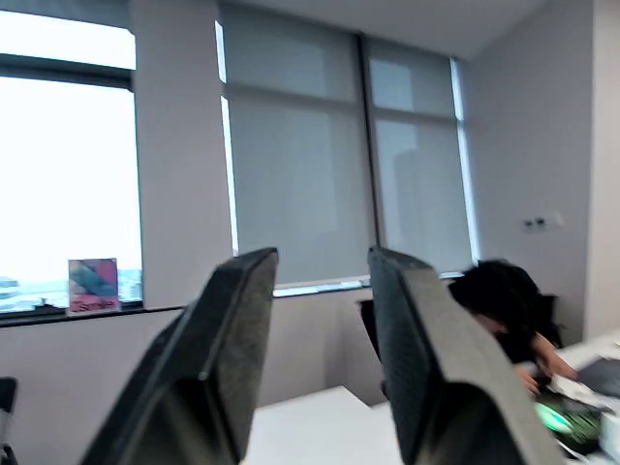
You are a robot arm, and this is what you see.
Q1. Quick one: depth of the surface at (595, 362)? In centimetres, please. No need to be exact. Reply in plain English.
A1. Along the camera's viewing axis, the surface at (595, 362) is 95 cm out.

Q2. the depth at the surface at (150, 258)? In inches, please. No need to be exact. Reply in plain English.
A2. The depth of the surface at (150, 258) is 60 in.

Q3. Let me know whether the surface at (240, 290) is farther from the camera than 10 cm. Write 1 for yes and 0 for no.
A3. 0

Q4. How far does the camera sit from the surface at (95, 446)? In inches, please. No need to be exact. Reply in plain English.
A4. The surface at (95, 446) is at a depth of 2 in.

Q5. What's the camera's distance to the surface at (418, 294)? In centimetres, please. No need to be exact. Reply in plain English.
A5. In camera coordinates, the surface at (418, 294) has a depth of 7 cm.

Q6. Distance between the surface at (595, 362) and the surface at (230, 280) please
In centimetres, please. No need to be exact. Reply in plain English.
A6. The actual distance between the surface at (595, 362) and the surface at (230, 280) is close to 134 cm.

